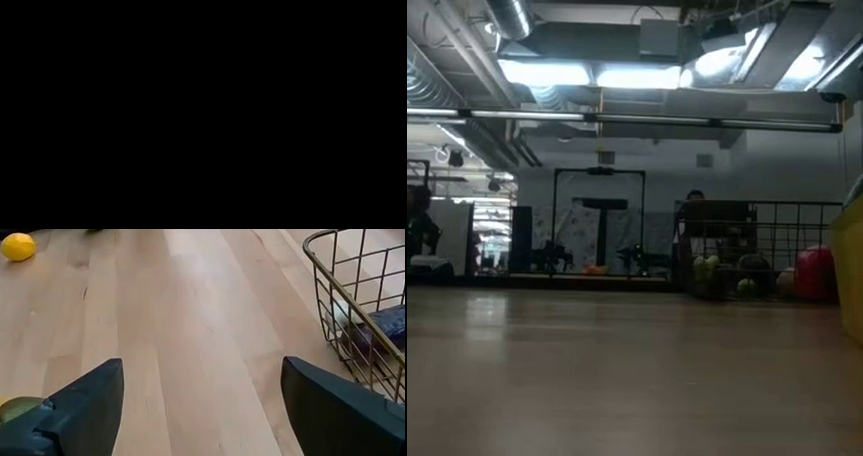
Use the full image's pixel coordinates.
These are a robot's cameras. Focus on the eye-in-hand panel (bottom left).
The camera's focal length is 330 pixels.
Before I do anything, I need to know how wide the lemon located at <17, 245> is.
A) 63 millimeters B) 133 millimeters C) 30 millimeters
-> A) 63 millimeters
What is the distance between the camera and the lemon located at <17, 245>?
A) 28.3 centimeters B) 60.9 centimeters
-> B) 60.9 centimeters
